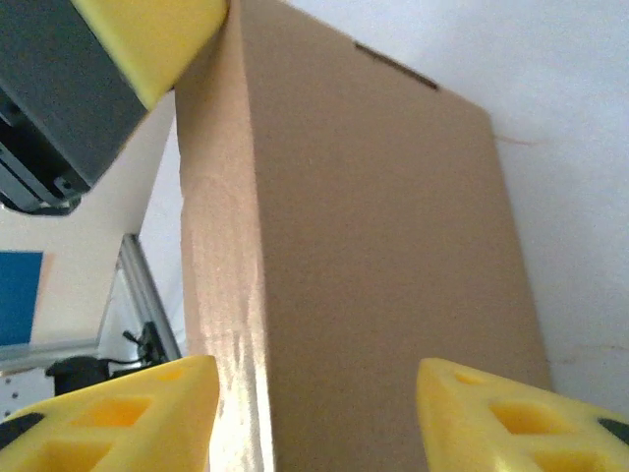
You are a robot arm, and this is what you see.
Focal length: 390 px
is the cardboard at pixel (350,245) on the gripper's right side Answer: Yes
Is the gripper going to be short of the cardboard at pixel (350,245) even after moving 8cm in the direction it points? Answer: No
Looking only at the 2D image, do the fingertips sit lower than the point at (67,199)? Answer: Yes
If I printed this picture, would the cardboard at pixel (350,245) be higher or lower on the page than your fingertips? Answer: Higher
